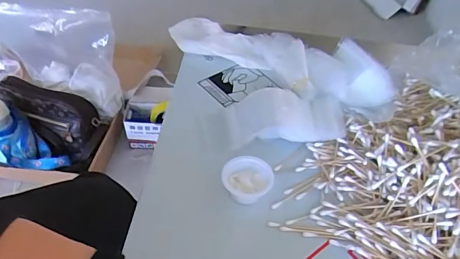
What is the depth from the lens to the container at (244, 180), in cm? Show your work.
Edges: (221, 179), (274, 179)
Actual size across the view ≈ 5.8 cm
Size in the image = 274 − 221 = 53 px
Focal length ≈ 380 px
Depth = focal length × actual size / size in the image = 380 × 5.8 / 53 = 41.6 cm
